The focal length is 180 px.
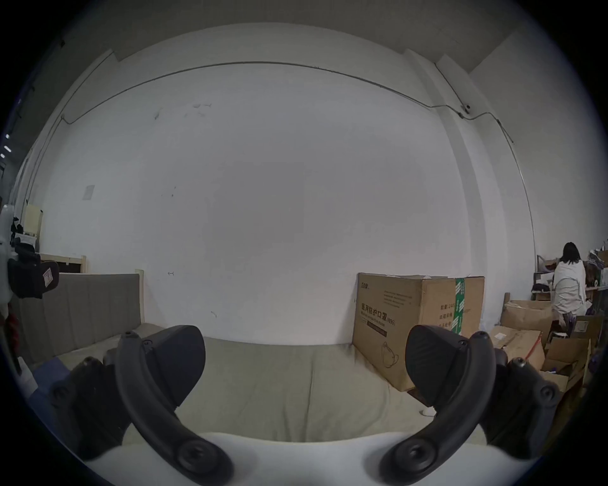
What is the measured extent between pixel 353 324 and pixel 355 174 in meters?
1.088

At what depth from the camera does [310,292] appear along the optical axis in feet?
3.656

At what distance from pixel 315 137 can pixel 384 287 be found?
3.859ft

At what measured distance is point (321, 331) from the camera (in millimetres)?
1092

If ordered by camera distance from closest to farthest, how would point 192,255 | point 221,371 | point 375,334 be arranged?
point 221,371 < point 375,334 < point 192,255

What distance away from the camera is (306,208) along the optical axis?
1172mm

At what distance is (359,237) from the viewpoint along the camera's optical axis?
1.206 meters

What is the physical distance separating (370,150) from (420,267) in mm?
1056

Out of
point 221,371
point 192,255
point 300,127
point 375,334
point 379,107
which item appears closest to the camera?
point 221,371

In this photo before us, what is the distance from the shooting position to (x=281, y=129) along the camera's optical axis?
1217mm

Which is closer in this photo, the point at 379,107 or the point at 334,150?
the point at 334,150

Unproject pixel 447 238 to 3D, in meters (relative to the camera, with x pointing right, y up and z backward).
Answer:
(1.355, 0.047, -1.352)

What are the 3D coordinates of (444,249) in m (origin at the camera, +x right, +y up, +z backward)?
(1.302, -0.053, -1.335)

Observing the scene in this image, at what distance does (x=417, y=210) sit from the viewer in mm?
1316

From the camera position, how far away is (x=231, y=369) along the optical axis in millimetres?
654

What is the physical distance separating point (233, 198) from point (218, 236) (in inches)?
10.59

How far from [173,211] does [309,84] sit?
5.524 feet

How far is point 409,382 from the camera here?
20.39 inches

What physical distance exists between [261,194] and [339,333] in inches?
42.27

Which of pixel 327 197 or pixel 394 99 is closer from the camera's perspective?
pixel 327 197

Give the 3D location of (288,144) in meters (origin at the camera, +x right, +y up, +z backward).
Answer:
(-0.117, 0.741, -1.210)

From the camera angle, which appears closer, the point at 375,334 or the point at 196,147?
the point at 375,334

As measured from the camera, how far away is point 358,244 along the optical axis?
119.9cm
